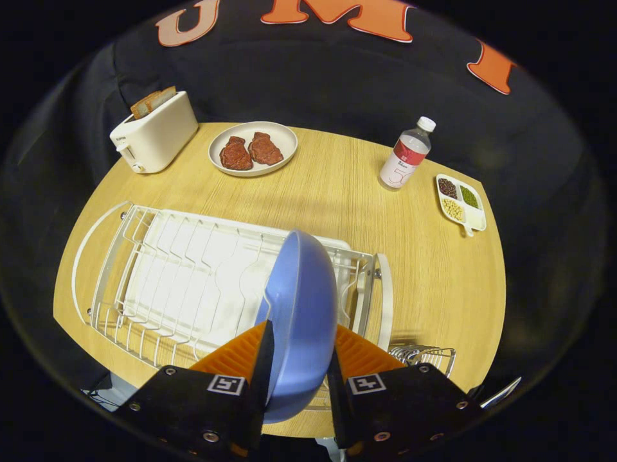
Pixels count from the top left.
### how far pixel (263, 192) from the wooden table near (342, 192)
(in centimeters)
14.7 cm

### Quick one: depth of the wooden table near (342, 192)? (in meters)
0.389 m

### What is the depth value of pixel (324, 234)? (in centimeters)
34.6 cm

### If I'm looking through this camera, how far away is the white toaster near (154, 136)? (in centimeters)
30.0 cm

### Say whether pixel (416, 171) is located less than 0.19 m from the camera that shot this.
no

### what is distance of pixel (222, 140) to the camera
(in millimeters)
418 mm

